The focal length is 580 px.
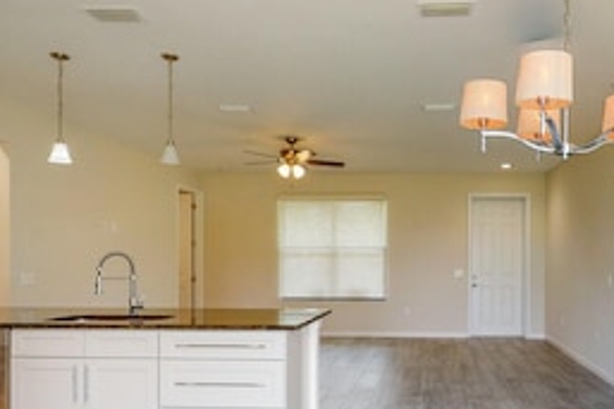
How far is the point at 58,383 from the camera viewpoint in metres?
3.86

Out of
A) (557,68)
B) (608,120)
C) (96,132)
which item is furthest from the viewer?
(96,132)

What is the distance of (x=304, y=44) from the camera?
13.5ft

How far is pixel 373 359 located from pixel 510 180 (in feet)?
12.2

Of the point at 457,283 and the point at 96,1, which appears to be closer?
the point at 96,1

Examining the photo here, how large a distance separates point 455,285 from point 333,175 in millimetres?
2638

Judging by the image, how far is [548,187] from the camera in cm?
868

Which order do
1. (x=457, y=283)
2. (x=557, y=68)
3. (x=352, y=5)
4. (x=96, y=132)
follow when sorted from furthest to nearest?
(x=457, y=283) > (x=96, y=132) > (x=352, y=5) > (x=557, y=68)

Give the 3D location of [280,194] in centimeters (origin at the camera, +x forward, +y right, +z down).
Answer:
(974, -30, -10)

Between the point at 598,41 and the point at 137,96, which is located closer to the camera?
the point at 598,41

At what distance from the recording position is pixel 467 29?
363 cm

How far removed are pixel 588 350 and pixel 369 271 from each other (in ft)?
12.6

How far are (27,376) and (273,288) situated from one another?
5920 millimetres

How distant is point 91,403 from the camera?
3801 mm

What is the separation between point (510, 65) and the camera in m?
4.18

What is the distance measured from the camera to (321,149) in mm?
7655

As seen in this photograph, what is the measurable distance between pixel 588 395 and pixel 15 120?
19.3 ft

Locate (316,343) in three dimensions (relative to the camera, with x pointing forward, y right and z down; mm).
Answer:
(4277, 113, 1039)

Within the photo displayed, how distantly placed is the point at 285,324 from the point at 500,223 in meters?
6.33

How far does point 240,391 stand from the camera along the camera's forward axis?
142 inches

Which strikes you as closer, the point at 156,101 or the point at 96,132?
the point at 156,101

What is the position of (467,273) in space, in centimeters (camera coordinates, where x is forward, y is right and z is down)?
(901, 264, 114)

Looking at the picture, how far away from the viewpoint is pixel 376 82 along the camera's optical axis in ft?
15.8
